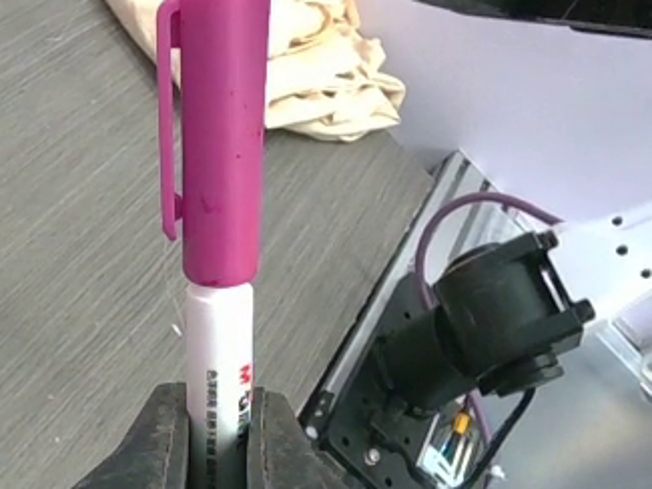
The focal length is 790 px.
range to the spot at pixel (x=117, y=147): 521 millimeters
camera range to the spot at pixel (x=111, y=197): 495 millimeters
far object the spot at pixel (x=323, y=415) vs the spot at pixel (x=606, y=373): the spot at pixel (x=606, y=373)
